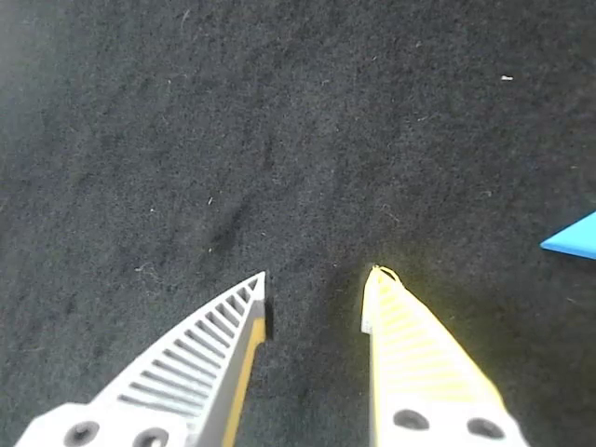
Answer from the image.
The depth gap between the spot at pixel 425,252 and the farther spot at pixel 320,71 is 2.2 centimetres.
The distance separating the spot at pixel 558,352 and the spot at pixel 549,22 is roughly 10.8 centimetres.
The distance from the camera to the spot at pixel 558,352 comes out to 12.4 centimetres.
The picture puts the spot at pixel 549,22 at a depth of 14.4 centimetres.
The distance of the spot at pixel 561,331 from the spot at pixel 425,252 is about 4.4 centimetres.
